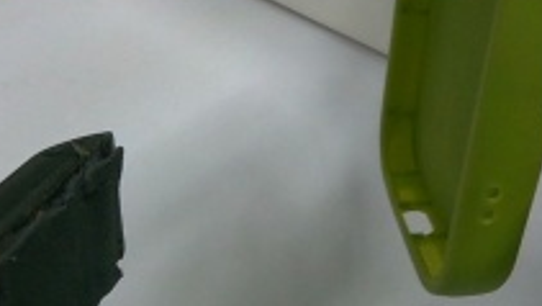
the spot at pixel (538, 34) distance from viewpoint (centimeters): 8
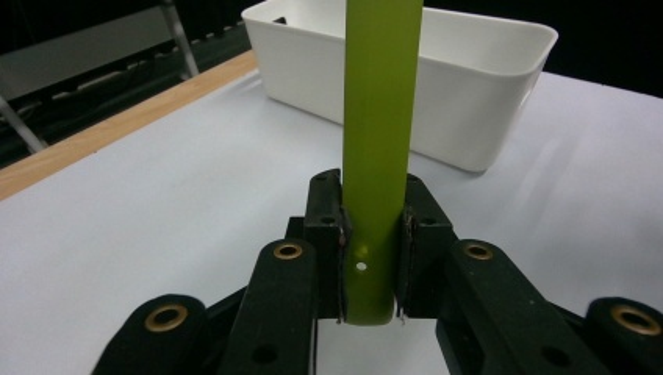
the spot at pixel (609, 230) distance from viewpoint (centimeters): 24
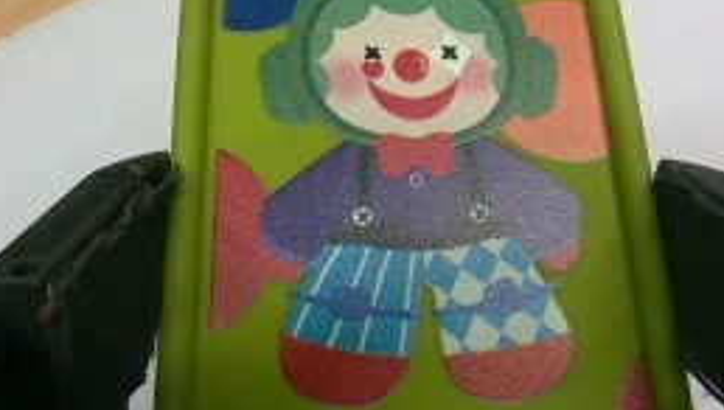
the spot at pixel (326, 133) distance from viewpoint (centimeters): 9
